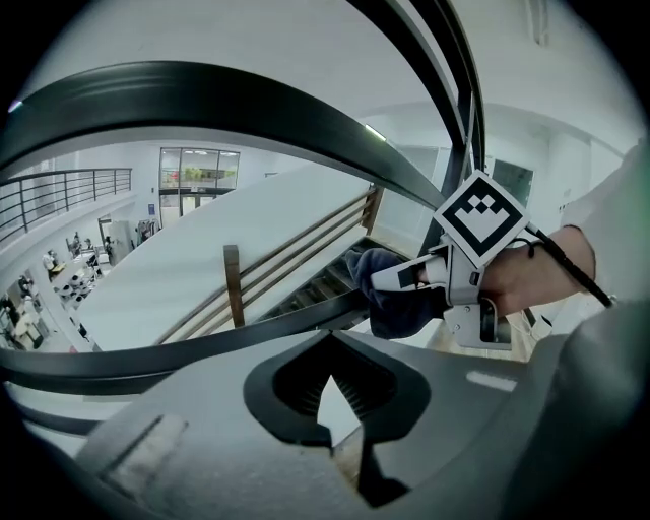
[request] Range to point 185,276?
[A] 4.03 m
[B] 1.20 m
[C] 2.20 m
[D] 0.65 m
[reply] B
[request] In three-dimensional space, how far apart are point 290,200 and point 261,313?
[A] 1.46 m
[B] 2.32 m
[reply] A
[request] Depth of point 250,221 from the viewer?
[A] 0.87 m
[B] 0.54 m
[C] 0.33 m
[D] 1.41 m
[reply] D
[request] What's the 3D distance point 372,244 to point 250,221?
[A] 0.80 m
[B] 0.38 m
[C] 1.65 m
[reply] C
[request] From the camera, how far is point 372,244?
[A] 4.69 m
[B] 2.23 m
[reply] B
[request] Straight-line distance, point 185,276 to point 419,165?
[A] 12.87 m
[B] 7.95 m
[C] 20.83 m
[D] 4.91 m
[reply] D
